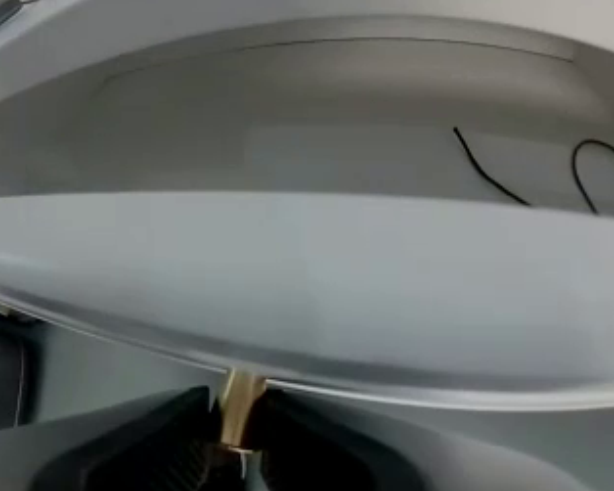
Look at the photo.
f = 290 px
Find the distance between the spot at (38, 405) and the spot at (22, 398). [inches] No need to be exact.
3 in

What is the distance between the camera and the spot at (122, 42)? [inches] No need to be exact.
2 in

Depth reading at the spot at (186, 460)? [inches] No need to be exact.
3 in

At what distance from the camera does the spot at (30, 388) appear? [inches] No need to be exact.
25 in

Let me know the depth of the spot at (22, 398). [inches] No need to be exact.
23 in

